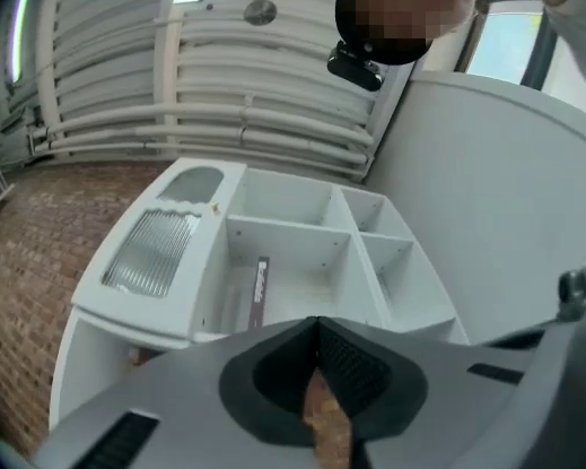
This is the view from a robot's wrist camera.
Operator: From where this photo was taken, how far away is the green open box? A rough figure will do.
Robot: Not in frame
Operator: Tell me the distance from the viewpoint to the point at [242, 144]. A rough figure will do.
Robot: 125 cm
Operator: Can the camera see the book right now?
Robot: Yes
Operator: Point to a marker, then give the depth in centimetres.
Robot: Marker not found
